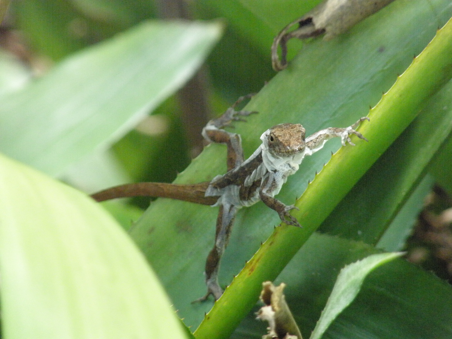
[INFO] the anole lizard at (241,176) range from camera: 158 mm
